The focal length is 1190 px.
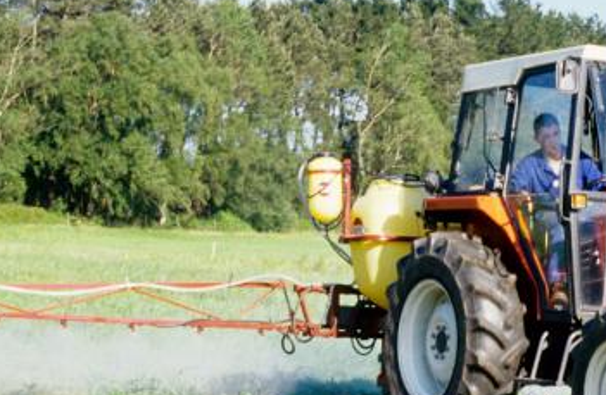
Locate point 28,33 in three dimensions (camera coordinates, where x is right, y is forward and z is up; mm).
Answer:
(-15716, 70220, 9404)

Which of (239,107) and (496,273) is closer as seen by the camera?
(496,273)

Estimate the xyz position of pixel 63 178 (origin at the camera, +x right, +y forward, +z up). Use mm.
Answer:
(-13919, 70712, 1083)

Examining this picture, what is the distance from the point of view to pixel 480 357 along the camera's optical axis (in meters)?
8.47

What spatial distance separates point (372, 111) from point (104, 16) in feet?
56.7

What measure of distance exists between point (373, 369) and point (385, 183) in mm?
3884

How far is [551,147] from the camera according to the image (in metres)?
8.84

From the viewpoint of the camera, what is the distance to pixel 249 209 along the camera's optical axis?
7602cm

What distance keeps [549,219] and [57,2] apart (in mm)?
67384

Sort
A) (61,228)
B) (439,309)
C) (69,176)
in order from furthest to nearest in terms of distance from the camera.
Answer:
(69,176)
(61,228)
(439,309)

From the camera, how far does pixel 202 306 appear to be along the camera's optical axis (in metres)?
20.3

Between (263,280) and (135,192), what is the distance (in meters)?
59.3

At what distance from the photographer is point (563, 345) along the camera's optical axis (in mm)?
8896

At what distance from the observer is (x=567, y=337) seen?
8.80 metres

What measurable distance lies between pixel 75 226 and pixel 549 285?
54.8 metres

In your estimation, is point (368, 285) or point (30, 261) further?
point (30, 261)

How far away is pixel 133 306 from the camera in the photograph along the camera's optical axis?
19362 mm

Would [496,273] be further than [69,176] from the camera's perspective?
No

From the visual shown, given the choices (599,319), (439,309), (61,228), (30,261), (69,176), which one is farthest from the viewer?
(69,176)

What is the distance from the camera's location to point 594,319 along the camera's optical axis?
7872mm

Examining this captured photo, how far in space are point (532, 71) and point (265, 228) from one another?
67.6 m

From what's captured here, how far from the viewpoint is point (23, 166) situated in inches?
2567

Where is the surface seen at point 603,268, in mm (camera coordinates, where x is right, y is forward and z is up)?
(2174, 8493, -511)
